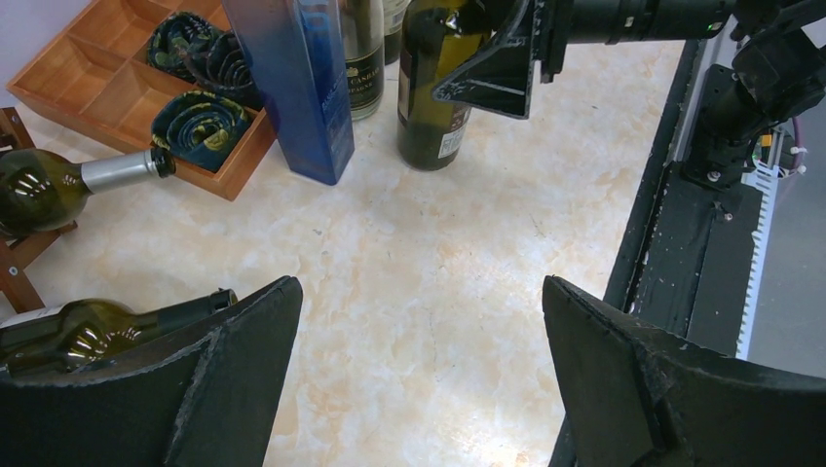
How far should the hand move laterally to line up with the green wine bottle near (x=58, y=338)? I need it in cm. Number only. Positive means right.
-26.6
Based on this wrist cam shot, is the blue box near (x=287, y=31) left of where the TCP is now? True or false?
True
How far forward of the tool tip is the green wine bottle near (x=58, y=338), along the tool axis? I need it in cm. Number only.
5.7
Distance from the jaw tips to the blue box near (x=287, y=31) along the approach axis? I need it in cm. Number only.
20.0
